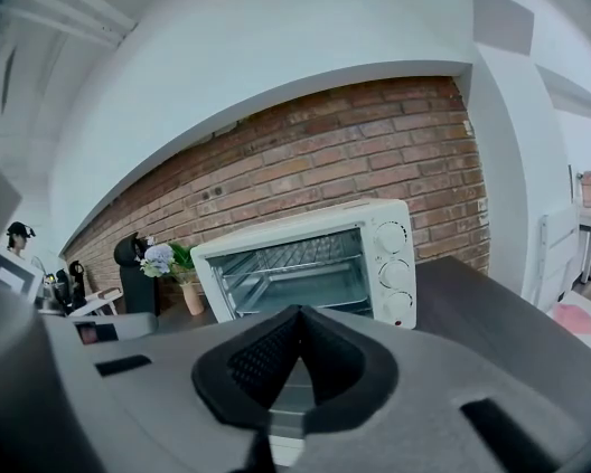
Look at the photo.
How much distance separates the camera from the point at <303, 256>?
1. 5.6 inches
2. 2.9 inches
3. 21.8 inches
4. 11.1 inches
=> 3.
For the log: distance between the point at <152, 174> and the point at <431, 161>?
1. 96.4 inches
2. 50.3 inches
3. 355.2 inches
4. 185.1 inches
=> 2.
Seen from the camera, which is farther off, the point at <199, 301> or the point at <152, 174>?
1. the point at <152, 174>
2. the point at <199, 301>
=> 1.
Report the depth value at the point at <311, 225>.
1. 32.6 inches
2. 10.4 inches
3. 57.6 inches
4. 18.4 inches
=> 2.
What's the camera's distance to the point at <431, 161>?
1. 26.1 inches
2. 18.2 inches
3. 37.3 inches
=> 2.
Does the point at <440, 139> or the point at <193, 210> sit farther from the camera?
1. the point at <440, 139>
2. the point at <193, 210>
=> 2.
